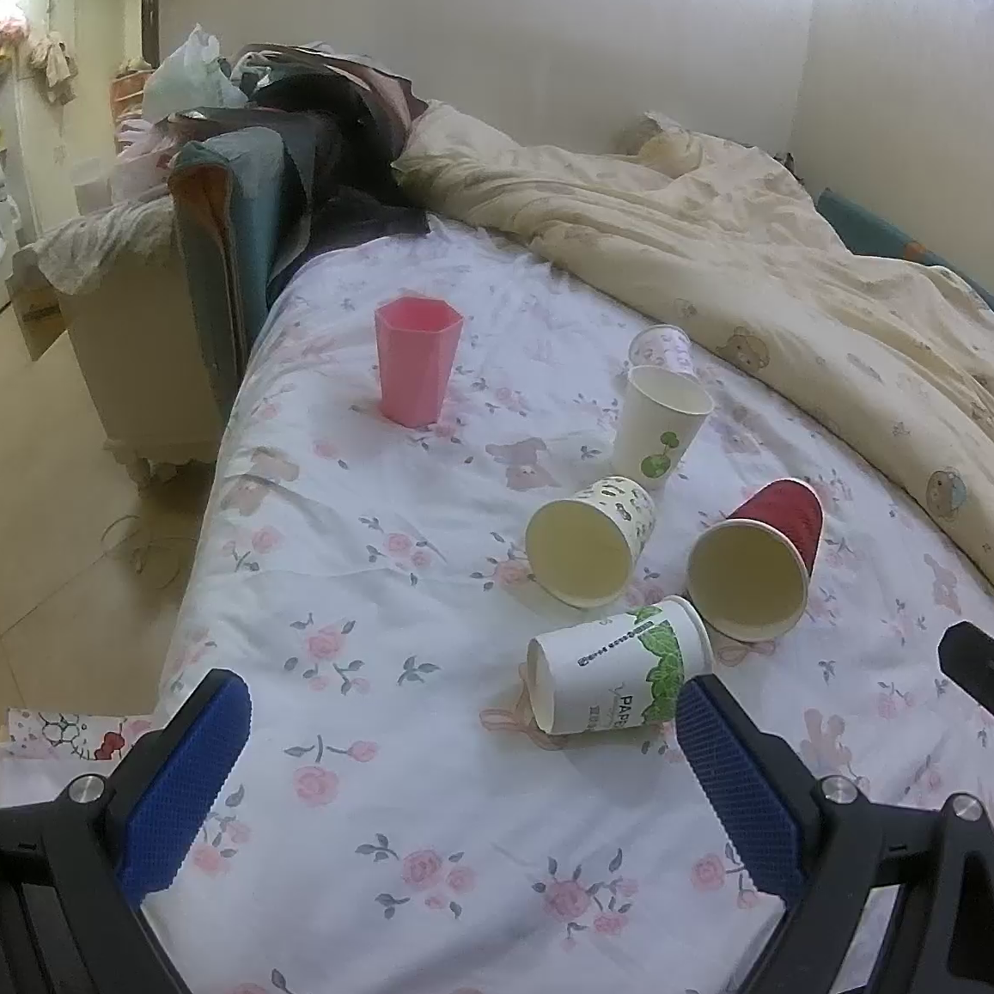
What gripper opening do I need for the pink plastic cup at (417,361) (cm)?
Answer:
5.8 centimeters
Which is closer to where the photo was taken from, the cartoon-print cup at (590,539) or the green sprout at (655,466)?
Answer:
The cartoon-print cup
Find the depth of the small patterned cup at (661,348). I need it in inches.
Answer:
18.7 inches
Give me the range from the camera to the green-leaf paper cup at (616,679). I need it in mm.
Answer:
233 millimeters
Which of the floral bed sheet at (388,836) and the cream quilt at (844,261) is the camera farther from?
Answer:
The cream quilt
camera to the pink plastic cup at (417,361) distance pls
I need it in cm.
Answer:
38.2 centimeters
